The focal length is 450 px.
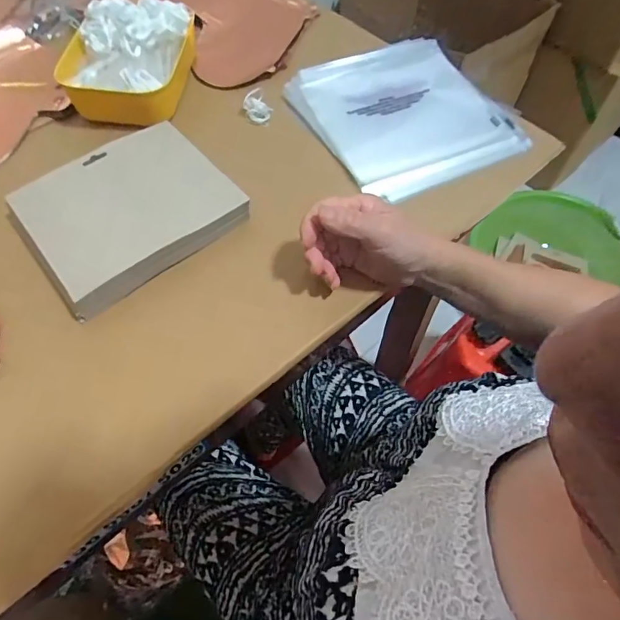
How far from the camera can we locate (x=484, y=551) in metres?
0.207

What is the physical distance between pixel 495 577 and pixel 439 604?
2.7cm

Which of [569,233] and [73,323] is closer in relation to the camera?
[73,323]

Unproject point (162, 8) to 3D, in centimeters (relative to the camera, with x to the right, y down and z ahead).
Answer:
(-17.9, -36.5, 52.0)

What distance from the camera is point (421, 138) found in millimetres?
537

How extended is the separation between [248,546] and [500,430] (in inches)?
14.45

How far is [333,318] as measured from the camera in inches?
16.93

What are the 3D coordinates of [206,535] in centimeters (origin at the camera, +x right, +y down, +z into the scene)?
(-12.1, 26.1, 52.5)

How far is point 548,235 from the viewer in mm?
1429

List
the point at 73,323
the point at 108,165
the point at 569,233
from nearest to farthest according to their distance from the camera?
1. the point at 73,323
2. the point at 108,165
3. the point at 569,233

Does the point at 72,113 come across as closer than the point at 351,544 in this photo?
No

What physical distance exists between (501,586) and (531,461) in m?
0.067

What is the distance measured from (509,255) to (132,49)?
4.191 feet

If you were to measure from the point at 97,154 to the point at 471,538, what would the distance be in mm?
483

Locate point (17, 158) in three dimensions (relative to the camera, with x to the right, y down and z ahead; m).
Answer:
(-0.353, -0.183, 0.519)

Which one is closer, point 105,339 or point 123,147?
point 105,339

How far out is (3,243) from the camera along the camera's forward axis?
0.450m

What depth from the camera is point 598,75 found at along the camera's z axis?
4.195 feet

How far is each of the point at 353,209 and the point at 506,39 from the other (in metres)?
1.166

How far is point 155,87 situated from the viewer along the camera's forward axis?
512 millimetres

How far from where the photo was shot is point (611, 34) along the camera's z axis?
1424mm

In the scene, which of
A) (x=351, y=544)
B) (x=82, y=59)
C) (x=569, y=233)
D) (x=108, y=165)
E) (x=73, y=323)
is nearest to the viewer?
(x=351, y=544)

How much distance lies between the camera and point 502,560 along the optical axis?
0.198m
